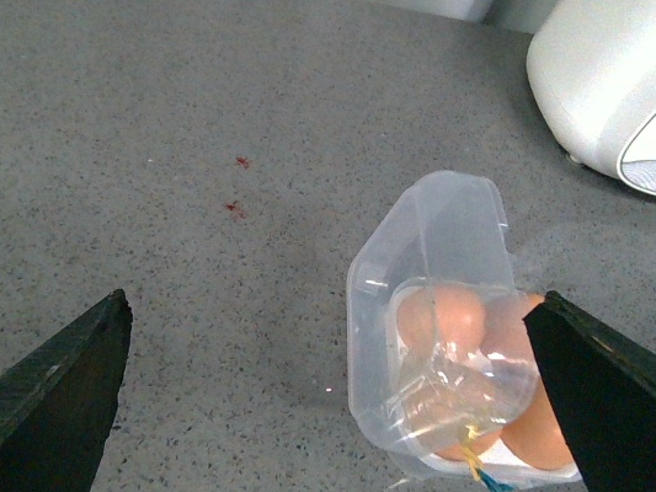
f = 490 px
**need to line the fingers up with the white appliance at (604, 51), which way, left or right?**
right

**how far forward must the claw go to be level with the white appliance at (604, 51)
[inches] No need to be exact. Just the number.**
12

